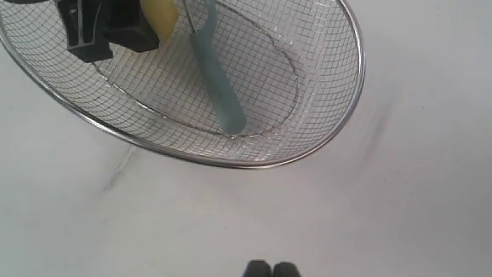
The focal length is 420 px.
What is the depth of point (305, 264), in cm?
37.0
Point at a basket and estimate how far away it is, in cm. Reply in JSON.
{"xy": [360, 73], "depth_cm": 34.5}
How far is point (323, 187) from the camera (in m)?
0.388
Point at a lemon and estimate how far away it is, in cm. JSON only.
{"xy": [157, 14], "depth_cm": 33.8}
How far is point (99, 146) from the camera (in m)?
0.376
